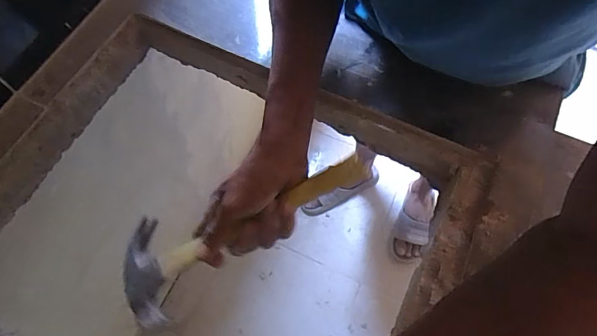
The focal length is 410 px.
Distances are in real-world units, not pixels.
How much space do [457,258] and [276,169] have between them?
0.661 ft

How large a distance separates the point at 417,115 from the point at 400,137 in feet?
0.11

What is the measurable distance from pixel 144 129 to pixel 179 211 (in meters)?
0.31

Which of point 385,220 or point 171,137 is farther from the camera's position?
point 385,220

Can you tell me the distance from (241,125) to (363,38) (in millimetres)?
718

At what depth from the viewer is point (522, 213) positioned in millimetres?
423

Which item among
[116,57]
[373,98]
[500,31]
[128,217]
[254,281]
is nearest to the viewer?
[500,31]

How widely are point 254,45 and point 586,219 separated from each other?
1.311 ft

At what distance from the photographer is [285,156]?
0.41m

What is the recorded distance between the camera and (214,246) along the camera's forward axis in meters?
0.41

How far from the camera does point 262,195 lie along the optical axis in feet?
1.28

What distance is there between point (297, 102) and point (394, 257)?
945mm

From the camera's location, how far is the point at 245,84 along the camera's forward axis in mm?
547

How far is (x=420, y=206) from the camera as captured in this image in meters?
1.21

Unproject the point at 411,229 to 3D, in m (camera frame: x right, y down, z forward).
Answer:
(0.330, 0.176, 1.218)

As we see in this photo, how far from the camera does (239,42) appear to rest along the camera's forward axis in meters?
0.52

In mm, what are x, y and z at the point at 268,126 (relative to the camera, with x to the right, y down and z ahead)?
(-30, -41, 404)

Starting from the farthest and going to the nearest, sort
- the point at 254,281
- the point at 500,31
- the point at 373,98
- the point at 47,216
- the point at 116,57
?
the point at 254,281, the point at 47,216, the point at 116,57, the point at 373,98, the point at 500,31

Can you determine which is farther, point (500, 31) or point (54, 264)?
point (54, 264)

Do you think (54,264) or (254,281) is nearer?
(54,264)

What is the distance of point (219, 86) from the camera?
3.224 ft

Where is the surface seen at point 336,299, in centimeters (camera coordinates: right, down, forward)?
(11.0, 37.8, 122.1)

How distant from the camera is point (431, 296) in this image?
40.5cm
